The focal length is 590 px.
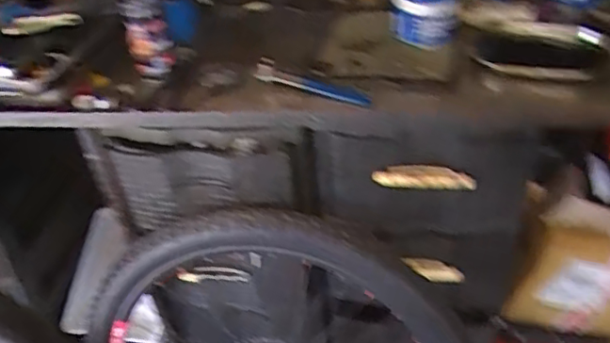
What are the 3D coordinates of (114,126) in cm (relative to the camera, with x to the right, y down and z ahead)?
(-29.0, -6.8, 89.7)

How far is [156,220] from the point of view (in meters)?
1.01

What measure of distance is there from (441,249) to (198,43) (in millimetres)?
573

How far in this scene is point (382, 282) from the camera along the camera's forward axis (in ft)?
2.97

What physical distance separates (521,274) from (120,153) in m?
0.73

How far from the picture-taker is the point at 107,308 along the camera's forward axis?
104.2cm

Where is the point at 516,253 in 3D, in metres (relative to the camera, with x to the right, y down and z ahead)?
(0.367, 0.141, 1.023)

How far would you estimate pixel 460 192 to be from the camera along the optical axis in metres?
0.90

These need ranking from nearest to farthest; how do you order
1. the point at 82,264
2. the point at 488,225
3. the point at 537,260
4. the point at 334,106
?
the point at 334,106 < the point at 488,225 < the point at 537,260 < the point at 82,264

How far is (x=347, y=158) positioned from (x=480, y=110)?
21.1cm

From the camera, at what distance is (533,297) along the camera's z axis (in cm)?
113.7

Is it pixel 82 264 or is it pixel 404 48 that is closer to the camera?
pixel 404 48

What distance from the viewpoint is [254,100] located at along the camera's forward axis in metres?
0.92

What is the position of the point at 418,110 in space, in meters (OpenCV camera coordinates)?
(0.170, -0.091, 0.884)

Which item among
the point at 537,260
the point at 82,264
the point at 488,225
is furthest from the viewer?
the point at 82,264

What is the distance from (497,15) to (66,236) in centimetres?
110.2

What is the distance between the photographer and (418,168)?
875mm

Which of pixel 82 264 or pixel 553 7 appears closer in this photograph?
pixel 553 7

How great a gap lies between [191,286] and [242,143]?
1.194ft

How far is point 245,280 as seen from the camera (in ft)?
3.56

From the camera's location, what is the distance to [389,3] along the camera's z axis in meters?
0.95

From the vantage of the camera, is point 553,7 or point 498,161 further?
point 553,7

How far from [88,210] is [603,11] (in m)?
1.21
